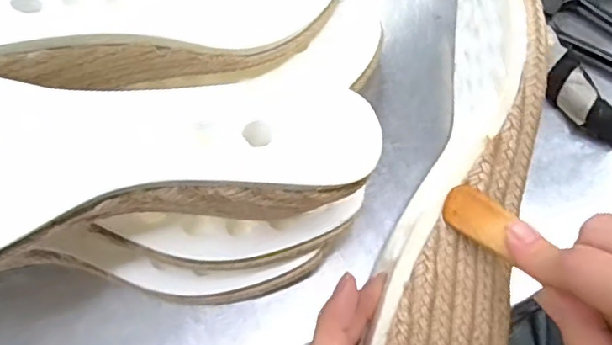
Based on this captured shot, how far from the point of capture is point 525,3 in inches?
11.12

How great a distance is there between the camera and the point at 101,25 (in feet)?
0.901

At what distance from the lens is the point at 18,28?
0.827 feet

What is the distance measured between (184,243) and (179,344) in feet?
0.206

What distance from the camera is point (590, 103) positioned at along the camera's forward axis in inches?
13.25

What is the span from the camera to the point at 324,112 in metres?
0.247

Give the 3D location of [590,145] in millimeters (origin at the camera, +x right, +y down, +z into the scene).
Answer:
(174, -17, 345)

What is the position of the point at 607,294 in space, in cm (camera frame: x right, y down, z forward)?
(10.7, 4.2, 20.5)

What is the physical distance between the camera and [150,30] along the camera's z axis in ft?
0.950

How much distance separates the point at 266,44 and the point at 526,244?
0.575 feet

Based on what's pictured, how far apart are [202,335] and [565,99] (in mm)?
246

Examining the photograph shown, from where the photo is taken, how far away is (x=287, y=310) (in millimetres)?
319

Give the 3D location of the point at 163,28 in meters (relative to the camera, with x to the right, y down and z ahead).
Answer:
(-0.070, -0.073, 0.295)

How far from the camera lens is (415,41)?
37.6cm

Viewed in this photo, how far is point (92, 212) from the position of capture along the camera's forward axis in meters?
0.234
